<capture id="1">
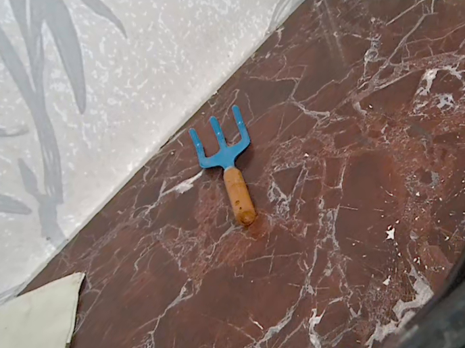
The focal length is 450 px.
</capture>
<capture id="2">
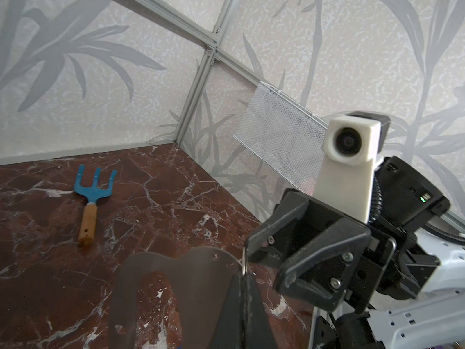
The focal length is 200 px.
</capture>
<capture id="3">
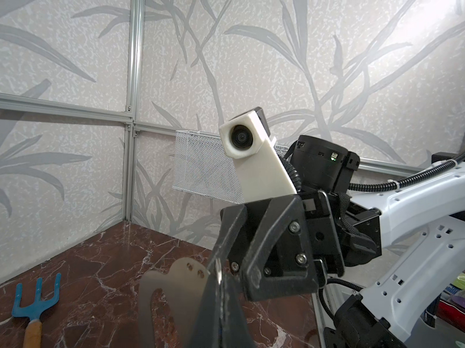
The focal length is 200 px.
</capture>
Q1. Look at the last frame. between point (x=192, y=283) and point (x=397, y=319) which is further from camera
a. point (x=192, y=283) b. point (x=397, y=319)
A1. b. point (x=397, y=319)

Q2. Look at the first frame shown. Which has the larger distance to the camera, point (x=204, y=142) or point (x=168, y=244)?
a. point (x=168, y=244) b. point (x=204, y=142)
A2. b. point (x=204, y=142)

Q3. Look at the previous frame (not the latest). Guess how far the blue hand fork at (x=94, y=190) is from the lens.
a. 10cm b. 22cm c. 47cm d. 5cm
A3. c. 47cm

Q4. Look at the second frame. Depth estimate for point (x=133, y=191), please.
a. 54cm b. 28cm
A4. a. 54cm

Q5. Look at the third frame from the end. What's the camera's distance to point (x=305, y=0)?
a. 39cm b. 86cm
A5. b. 86cm

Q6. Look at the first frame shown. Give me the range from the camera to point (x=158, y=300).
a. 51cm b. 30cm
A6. a. 51cm

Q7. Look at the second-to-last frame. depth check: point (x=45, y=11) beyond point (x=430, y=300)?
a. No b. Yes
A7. b. Yes

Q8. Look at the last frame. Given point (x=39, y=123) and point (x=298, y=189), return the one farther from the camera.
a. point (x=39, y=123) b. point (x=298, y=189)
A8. a. point (x=39, y=123)

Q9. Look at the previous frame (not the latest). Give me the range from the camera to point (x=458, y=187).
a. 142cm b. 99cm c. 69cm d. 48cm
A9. d. 48cm

